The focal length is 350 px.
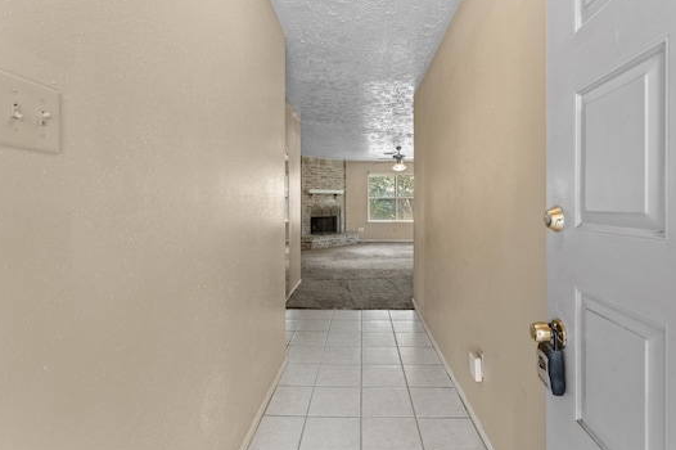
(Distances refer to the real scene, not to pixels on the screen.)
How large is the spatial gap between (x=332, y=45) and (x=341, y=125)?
2.71m

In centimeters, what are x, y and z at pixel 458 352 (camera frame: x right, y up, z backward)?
(77, -81, -218)

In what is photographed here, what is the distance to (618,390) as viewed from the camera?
562 mm

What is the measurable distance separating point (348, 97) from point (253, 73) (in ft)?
7.39

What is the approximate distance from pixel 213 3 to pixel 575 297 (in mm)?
1514

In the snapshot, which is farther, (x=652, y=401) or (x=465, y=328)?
(x=465, y=328)

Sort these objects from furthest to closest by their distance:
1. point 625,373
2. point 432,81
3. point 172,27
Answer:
1. point 432,81
2. point 172,27
3. point 625,373

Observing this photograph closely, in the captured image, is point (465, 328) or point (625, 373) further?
point (465, 328)

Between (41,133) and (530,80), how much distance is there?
1.36 metres

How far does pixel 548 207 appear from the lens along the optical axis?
0.78 meters

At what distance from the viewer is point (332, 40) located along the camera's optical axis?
2534 mm

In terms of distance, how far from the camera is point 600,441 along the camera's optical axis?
0.61 metres

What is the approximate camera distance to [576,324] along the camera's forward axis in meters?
0.68

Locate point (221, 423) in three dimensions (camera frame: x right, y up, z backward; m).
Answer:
(-0.46, -0.80, -1.46)

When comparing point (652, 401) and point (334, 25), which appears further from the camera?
point (334, 25)

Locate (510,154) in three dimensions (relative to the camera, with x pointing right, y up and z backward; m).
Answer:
(0.70, 0.28, -1.34)

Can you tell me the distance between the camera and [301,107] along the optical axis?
14.3ft

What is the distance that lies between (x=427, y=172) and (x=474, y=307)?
1.65 m

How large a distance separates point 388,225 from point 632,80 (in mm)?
10224

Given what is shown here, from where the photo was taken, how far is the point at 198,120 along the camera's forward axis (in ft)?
4.00

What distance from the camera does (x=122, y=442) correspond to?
2.88ft

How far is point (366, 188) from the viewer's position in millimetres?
10606

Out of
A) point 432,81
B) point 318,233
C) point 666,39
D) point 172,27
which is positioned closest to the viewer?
point 666,39
